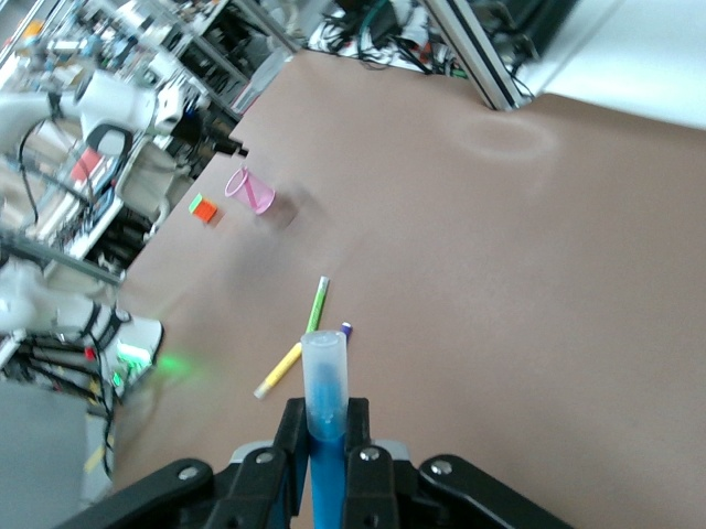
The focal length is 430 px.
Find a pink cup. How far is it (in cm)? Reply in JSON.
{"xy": [244, 186], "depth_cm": 109.4}
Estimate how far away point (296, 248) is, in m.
0.96
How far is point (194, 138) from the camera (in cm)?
87.6
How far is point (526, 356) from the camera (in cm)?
49.9
